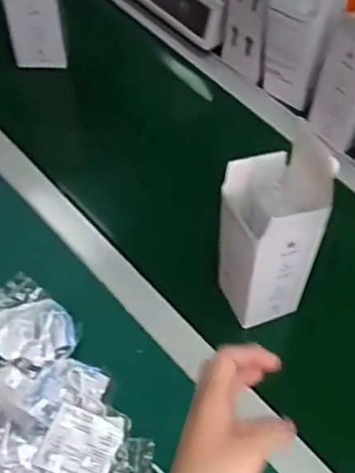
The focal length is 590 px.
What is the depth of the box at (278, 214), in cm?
61.6
